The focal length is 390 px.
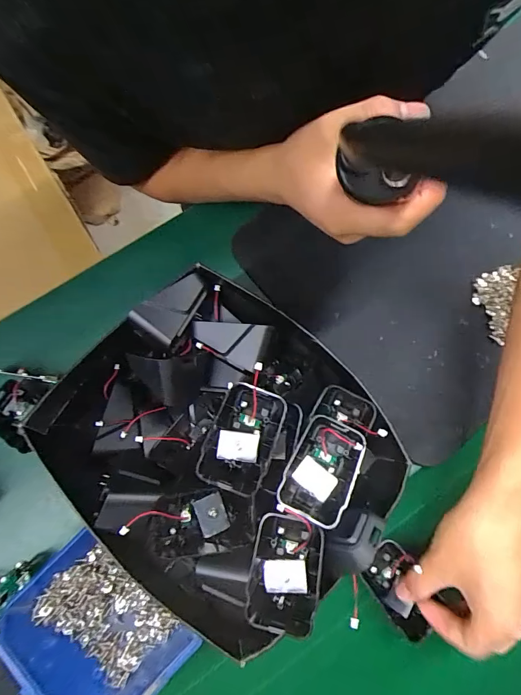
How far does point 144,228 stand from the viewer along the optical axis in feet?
3.963

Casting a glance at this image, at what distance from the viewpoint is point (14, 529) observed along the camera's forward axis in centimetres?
34.2

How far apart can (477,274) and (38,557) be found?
1.606 feet

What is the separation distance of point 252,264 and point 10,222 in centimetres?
29.1

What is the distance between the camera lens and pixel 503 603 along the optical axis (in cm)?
25.9

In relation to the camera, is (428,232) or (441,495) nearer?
(441,495)

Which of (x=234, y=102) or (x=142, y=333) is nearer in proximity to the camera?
(x=234, y=102)

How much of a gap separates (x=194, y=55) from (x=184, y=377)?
21.0 centimetres

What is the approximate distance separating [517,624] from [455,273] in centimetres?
29.6

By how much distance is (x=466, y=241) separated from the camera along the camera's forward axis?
408 millimetres

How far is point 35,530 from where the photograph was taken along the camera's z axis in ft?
1.131

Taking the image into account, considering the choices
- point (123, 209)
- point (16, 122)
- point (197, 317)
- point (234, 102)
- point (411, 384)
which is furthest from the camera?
point (123, 209)

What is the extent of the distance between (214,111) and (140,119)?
0.170 ft

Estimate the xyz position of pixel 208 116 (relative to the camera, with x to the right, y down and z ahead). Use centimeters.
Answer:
(-3.7, -16.5, 27.8)

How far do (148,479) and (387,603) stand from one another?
226mm

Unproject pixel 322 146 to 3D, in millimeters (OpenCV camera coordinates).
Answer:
(39, -127, 247)

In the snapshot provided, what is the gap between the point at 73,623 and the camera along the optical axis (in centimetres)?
31.9

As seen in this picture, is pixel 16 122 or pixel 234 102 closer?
pixel 234 102

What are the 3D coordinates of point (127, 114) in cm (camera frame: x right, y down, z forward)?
(-8.7, -15.3, 25.6)

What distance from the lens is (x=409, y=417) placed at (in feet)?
1.213

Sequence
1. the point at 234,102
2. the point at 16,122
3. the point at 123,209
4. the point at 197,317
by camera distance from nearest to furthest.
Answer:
the point at 234,102 → the point at 197,317 → the point at 16,122 → the point at 123,209

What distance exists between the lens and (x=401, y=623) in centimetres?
31.9

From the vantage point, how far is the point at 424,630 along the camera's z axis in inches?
12.33
